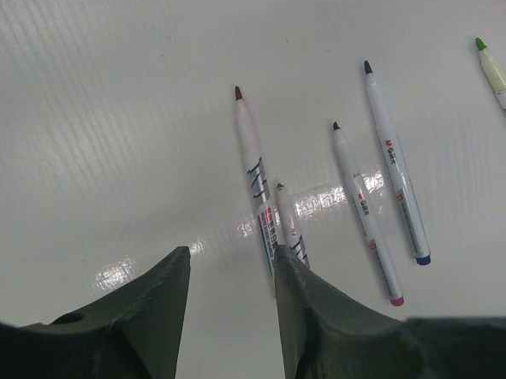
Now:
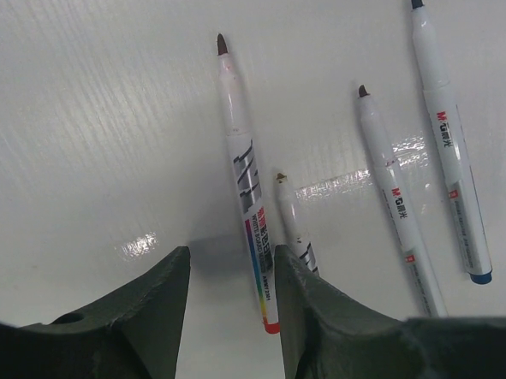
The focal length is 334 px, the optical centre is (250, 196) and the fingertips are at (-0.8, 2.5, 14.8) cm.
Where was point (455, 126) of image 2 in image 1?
[398, 150]
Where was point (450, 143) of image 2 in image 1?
[395, 161]
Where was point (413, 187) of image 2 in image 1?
[372, 193]
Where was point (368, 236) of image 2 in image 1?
[342, 230]
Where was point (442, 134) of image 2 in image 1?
[389, 155]
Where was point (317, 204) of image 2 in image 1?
[305, 205]
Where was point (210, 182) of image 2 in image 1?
[230, 188]
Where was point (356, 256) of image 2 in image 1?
[334, 245]
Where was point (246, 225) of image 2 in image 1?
[258, 219]
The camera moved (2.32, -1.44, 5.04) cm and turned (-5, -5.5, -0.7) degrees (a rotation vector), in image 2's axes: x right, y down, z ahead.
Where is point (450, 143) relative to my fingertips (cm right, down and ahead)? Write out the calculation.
In image 1: (395, 161)
Lens distortion: small, but the shift is too small to rely on once the turn is undone
Estimated depth ≈ 13.2 cm
Right of the camera = (x − centre x) × depth ÷ focal length = (450 − 250) × 13.2 ÷ 334 = 7.9 cm
Down from the camera = (y − centre y) × depth ÷ focal length = (143 − 196) × 13.2 ÷ 334 = -2.1 cm
Offset = (right, down, depth) − fingertips = (7.9, -2.1, 13.2) − (-0.8, 2.5, 14.8) = (8.7, -4.6, -1.6) cm
Between the fingers? no
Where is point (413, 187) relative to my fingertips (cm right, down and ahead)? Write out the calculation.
In image 1: (372, 193)
Lens distortion: small
Without the rotation = (372, 193) rotated by (5, 5.5, 0.7) degrees = (411, 165)
Disparity in y = 165 − 187 = -22 px
Pixels from centre = 165 − 196 = -31 px
Depth = (focal length × move down − pixels from centre × move ahead) ÷ disparity = (334 × (-1.44) − (-31) × 5.04) ÷ (-22) = (-480.96 − (-156.24)) ÷ (-22) = -324.72 ÷ (-22) = 14.8 cm
Right of the camera = (x − centre x) × depth ÷ focal length = (413 − 250) × 14.8 ÷ 334 = 7.2 cm
Down from the camera = (y − centre y) × depth ÷ focal length = (187 − 196) × 14.8 ÷ 334 = -0.4 cm
Offset = (right, down, depth) − fingertips = (7.2, -0.4, 14.8) − (-0.8, 2.5, 14.8) = (8.0, -2.9, 0.0) cm
Between the fingers? no
